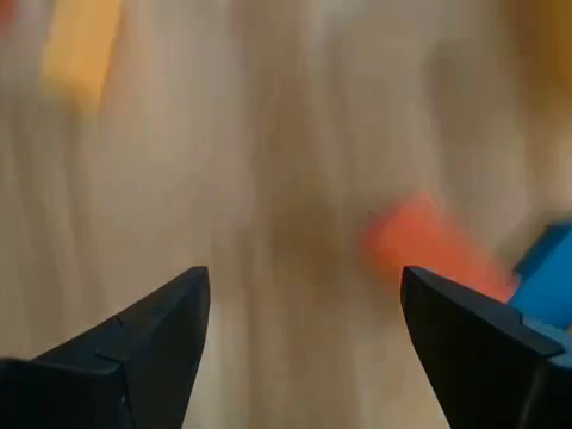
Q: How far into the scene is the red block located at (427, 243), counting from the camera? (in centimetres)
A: 18.7 centimetres
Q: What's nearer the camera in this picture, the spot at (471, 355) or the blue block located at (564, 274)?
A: the spot at (471, 355)
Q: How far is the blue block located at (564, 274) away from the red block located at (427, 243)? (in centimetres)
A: 6.3 centimetres
